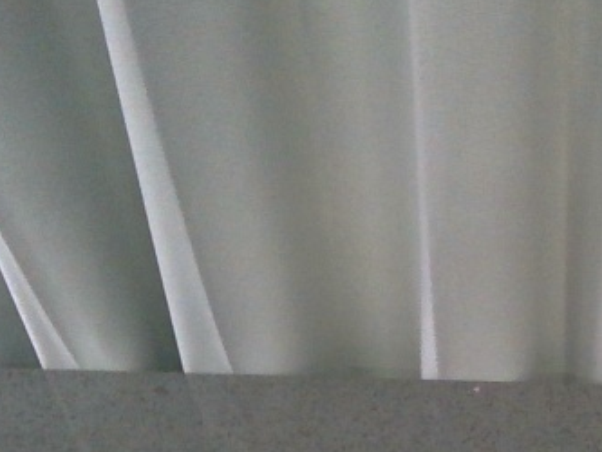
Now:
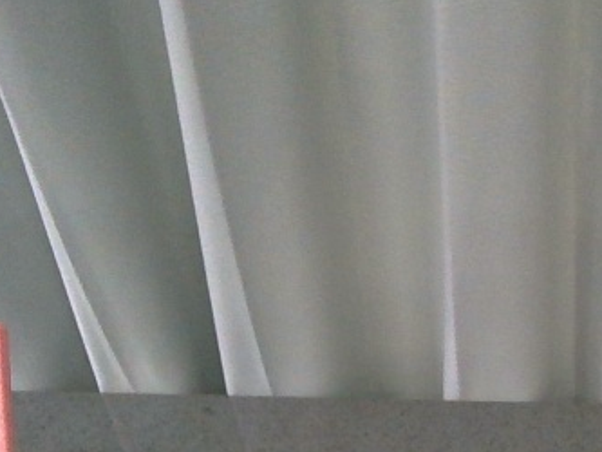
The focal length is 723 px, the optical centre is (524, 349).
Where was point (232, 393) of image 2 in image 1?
[188, 370]
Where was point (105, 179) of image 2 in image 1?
[32, 131]
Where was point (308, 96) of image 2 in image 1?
[261, 36]
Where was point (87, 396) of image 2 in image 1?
[27, 374]
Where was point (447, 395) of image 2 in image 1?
[425, 372]
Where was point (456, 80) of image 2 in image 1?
[431, 18]
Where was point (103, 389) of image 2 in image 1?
[46, 365]
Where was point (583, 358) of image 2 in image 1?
[573, 334]
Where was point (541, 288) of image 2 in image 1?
[528, 258]
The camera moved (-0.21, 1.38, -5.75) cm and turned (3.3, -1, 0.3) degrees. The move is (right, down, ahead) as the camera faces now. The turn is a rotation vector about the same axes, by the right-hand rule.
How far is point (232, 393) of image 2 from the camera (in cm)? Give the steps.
Match in image 1: (188, 370)
Lens distortion: small
Corrected for the turn = (188, 370) rotated by (-3.3, 1, -0.3) degrees = (202, 413)
Shift in x = 202 − 232 = -30 px
Pixels from centre = 202 − 524 = -322 px
Depth = (focal length × move right − pixels from centre × move ahead) / shift = (723 × (-0.21) − (-322) × (-5.75)) / (-30) = (-151.83 − 1851.5) / (-30) = -2003.33 / (-30) = 66.8 cm
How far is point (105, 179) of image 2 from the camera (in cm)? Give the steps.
Match in image 1: (32, 131)
Lens distortion: too large to triangulate
Estimated depth ≈ 56.3 cm
